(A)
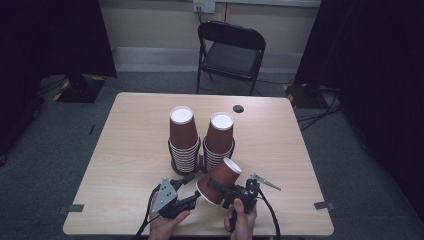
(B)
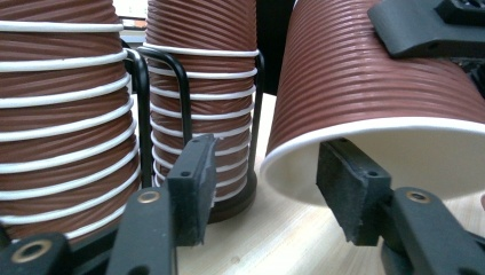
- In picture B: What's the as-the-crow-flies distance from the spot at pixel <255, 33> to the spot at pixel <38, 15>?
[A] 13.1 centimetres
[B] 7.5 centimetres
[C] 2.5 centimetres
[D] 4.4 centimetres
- A
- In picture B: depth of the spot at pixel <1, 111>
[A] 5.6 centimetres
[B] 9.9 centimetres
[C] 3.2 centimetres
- B
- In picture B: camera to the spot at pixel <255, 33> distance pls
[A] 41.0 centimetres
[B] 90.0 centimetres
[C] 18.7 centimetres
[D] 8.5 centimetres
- C
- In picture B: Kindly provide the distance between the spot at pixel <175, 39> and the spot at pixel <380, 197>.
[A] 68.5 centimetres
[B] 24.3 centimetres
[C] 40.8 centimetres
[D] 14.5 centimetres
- D
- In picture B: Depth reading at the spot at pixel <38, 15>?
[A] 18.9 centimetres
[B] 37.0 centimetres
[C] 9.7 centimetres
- C
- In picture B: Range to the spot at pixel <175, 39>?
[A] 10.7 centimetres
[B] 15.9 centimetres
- B
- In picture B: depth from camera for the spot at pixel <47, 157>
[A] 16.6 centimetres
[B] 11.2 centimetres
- B
